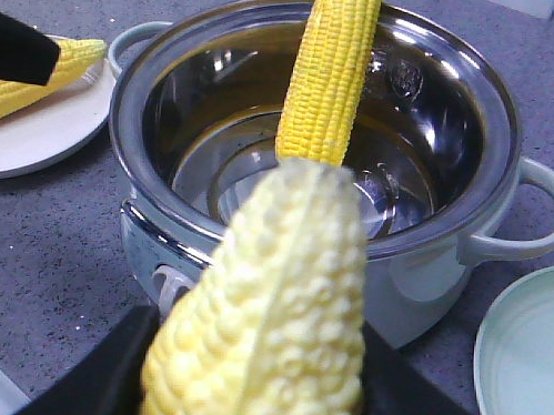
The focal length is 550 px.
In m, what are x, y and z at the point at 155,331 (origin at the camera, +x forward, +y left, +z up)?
(0.102, 0.023, -0.023)

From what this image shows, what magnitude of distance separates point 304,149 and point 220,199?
0.082m

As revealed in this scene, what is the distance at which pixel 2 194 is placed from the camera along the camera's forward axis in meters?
0.462

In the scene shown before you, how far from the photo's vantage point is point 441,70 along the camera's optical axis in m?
0.358

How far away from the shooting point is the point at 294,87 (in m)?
0.387

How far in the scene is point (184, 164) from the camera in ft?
1.368

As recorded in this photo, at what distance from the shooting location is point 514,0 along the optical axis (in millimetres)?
660

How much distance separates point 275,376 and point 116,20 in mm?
641

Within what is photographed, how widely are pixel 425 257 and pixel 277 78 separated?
202 millimetres

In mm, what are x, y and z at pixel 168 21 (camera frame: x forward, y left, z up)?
(647, 129, 220)

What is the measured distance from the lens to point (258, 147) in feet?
1.423

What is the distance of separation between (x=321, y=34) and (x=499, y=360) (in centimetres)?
24.1

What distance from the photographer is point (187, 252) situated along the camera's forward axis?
0.917 ft

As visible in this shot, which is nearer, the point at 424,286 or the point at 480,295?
the point at 424,286

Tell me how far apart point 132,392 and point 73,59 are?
0.491 metres

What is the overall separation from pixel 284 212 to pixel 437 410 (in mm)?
36

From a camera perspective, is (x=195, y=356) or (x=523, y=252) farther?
(x=523, y=252)

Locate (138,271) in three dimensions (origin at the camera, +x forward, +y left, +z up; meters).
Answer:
(0.348, 0.089, -0.041)

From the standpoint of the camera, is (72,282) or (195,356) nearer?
(195,356)

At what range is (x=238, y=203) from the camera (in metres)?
0.433

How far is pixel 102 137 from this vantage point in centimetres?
50.8

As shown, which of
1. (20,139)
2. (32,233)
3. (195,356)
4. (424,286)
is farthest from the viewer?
(20,139)

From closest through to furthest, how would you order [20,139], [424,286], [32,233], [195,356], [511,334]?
[195,356] → [424,286] → [511,334] → [32,233] → [20,139]
